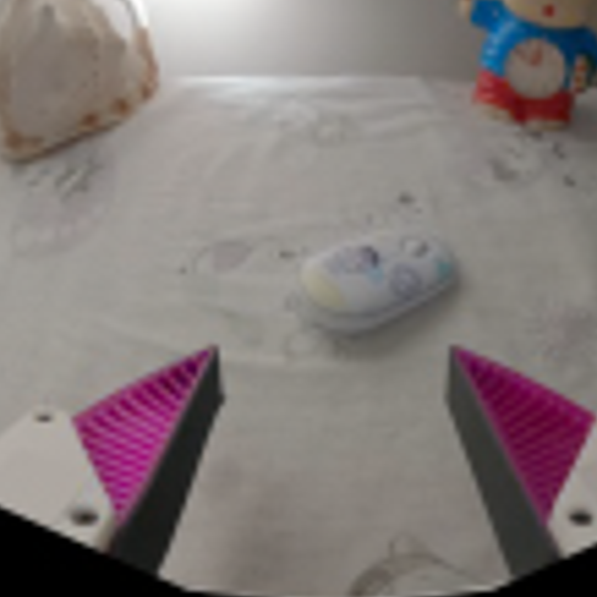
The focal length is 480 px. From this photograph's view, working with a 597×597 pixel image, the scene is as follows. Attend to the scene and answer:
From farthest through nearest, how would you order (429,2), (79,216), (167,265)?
(429,2)
(79,216)
(167,265)

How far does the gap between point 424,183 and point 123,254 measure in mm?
238

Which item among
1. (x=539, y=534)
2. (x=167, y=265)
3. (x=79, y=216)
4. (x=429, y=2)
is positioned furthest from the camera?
(x=429, y=2)

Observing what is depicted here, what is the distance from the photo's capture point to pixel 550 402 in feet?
0.379

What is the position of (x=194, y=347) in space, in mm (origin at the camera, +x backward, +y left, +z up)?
(-266, 58, -30)

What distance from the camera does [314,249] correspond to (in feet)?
1.055

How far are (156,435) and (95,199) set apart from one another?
0.945 ft

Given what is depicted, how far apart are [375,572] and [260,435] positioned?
0.088 meters

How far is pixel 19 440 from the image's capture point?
0.315ft

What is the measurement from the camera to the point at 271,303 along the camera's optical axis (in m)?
0.289

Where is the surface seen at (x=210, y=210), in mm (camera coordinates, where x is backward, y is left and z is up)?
(-347, 65, 63)

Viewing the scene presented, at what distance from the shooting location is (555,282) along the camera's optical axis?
29.5 cm

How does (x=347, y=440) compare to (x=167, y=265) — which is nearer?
(x=347, y=440)

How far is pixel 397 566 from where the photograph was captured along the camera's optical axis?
18.4 centimetres

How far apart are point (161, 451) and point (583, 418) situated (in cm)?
10.1

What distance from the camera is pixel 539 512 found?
0.251 ft

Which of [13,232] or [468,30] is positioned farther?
[468,30]

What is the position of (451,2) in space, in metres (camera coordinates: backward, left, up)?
(-0.630, -0.245, 0.462)

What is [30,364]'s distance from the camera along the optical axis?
0.247 meters

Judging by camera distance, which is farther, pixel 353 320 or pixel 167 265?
pixel 167 265

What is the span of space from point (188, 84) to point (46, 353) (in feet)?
1.200

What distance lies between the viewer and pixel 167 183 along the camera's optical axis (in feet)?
1.204

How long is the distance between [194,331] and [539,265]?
9.14 inches
